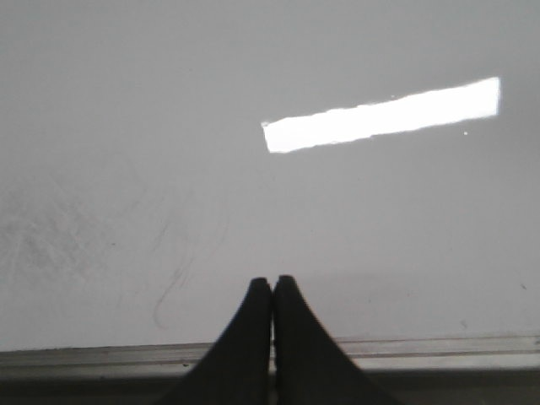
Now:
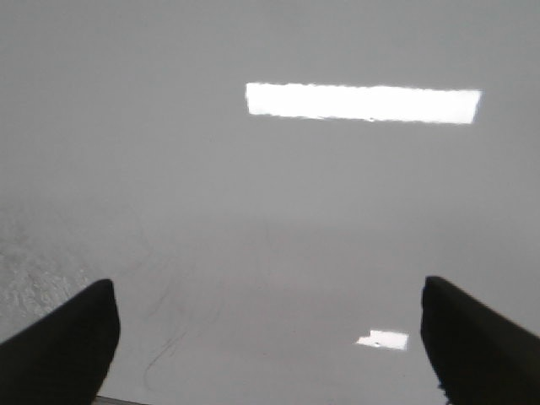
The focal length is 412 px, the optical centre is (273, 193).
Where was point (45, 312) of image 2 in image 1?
[45, 274]
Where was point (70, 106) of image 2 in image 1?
[51, 74]
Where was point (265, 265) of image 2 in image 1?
[266, 170]
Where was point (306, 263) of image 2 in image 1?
[310, 157]
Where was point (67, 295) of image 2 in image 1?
[65, 250]
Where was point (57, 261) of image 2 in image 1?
[52, 219]
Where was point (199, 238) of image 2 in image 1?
[192, 161]
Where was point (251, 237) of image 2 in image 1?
[247, 146]
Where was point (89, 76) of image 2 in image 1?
[65, 43]
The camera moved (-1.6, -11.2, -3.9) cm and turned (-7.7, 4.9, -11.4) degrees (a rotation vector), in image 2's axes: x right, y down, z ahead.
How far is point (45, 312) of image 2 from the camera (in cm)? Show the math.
Same point in image 1: (45, 274)
Lens distortion: small
Corrected for the turn = (45, 274) rotated by (7.7, -4.9, 11.4) degrees = (-7, 169)
Shift in y = 169 - 312 = -143 px
Pixels from centre = 169 - 193 = -24 px
Depth = (focal length * move down - pixels from centre * move ahead) / shift = (412 * (-11.2) - (-24) * (-3.9)) / (-143) = (-4614.4 - 93.6) / (-143) = -4708 / (-143) = 32.9 cm
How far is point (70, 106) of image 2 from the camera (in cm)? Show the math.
Same point in image 1: (51, 74)
Lens distortion: small
Corrected for the turn = (51, 74) rotated by (7.7, -4.9, 11.4) degrees = (26, -48)
Shift in y = -48 - 106 = -154 px
Pixels from centre = -48 - 193 = -241 px
Depth = (focal length * move down - pixels from centre * move ahead) / shift = (412 * (-11.2) - (-241) * (-3.9)) / (-154) = (-4614.4 - 939.9) / (-154) = -5554.3 / (-154) = 36.1 cm
